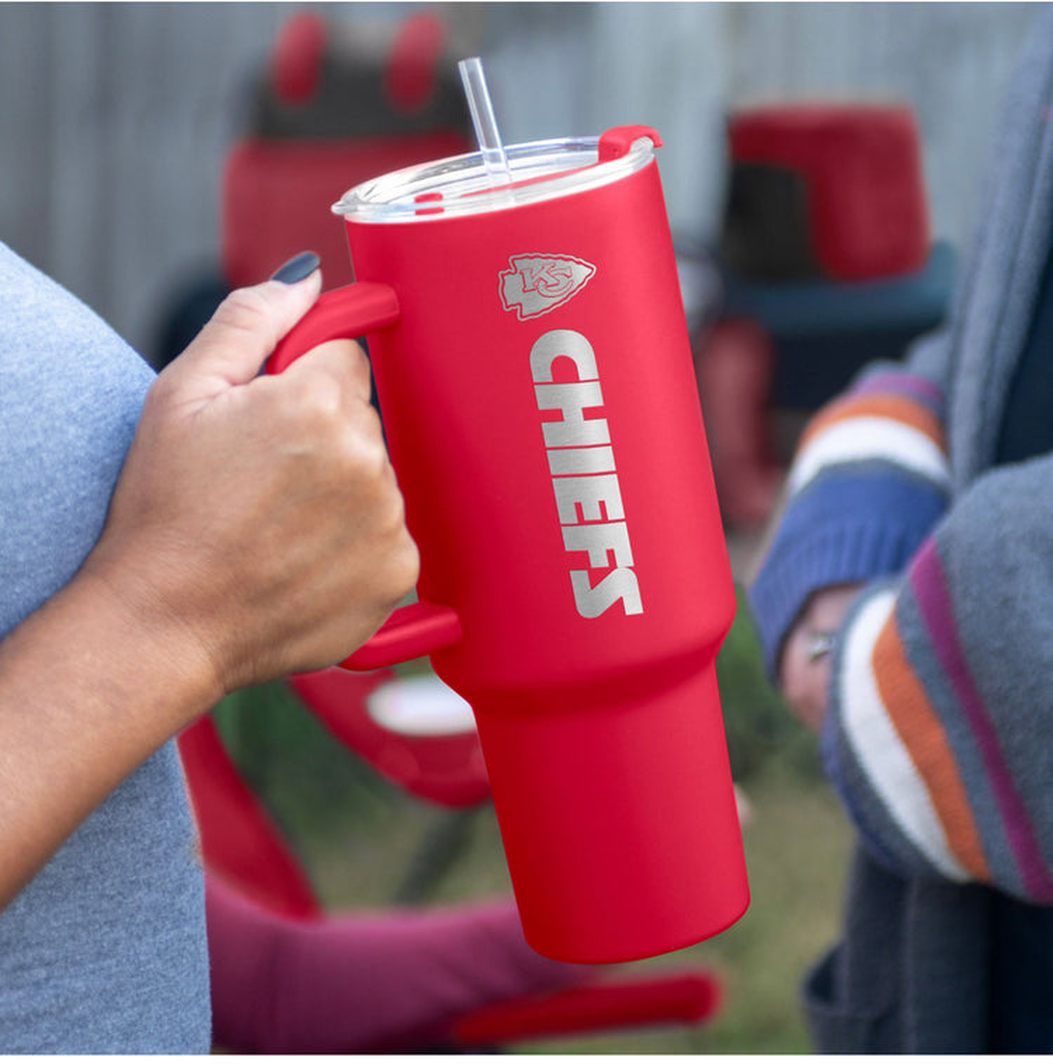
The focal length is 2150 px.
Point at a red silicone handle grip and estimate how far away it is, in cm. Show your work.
Pixel: (351, 324)
Edge pixels: (332, 291), (410, 659)
Size in pixels = √((410 − 332)² + (659 − 291)²) = 376 px
Real size ≈ 11.4 cm
Distance = focal length × real size ÷ size in pixels = 2150 × 11.4 ÷ 376 = 65.2 cm
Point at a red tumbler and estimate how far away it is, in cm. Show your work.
Pixel: (556, 525)
Edge pixels: (478, 155), (646, 952)
Size in pixels = √((646 − 478)² + (952 − 155)²) = 815 px
Real size ≈ 25.0 cm
Distance = focal length × real size ÷ size in pixels = 2150 × 25.0 ÷ 815 = 66.0 cm
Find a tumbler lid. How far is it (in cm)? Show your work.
Pixel: (479, 188)
Edge pixels: (333, 211), (659, 143)
Size in pixels = √((659 − 333)² + (211 − 143)²) = 333 px
Real size ≈ 10.3 cm
Distance = focal length × real size ÷ size in pixels = 2150 × 10.3 ÷ 333 = 66.5 cm
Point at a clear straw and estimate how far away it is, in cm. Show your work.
Pixel: (485, 122)
Edge pixels: (468, 59), (510, 197)
Size in pixels = √((510 − 468)² + (197 − 59)²) = 144 px
Real size ≈ 4.6 cm
Distance = focal length × real size ÷ size in pixels = 2150 × 4.6 ÷ 144 = 68.7 cm
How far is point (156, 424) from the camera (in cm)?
64.1
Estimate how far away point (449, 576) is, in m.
0.673
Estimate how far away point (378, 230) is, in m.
0.658
